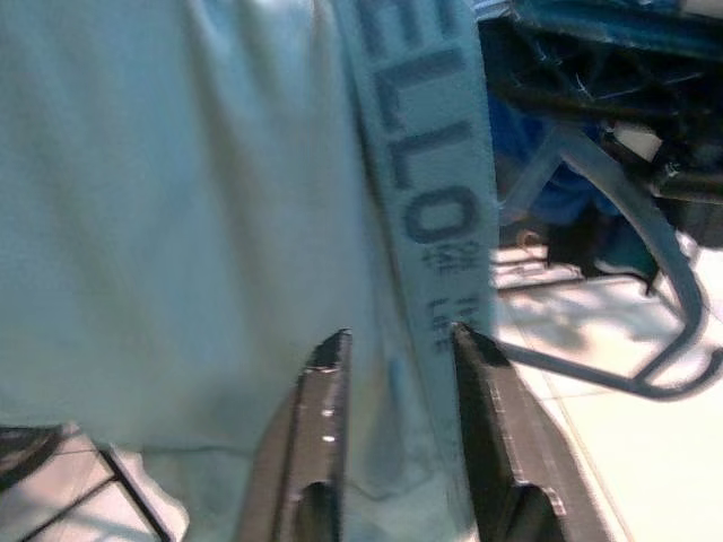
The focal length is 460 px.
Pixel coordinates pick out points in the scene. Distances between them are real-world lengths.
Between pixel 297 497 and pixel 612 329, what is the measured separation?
106.9 cm

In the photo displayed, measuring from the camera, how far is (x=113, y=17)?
0.097m

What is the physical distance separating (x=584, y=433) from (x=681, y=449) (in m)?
0.168

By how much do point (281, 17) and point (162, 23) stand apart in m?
0.026

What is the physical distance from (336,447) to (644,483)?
0.932 metres

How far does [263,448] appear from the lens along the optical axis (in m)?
0.075

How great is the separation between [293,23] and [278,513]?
98 millimetres

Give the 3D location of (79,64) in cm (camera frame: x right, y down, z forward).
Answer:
(-6.7, -4.7, 10.6)

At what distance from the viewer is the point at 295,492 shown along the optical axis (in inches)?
2.64

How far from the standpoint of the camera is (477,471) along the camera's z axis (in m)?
0.082

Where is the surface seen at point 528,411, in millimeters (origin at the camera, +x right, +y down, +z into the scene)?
(28, 25, 79)

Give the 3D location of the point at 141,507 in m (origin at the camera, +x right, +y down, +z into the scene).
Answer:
(-0.374, 0.396, 0.753)

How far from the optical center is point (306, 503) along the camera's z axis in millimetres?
67

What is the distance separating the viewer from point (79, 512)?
0.790 m

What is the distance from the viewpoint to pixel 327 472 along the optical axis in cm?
7.1

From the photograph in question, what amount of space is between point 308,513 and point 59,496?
0.986 m

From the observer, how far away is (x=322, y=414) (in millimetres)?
80

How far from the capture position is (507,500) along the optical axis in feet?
0.223
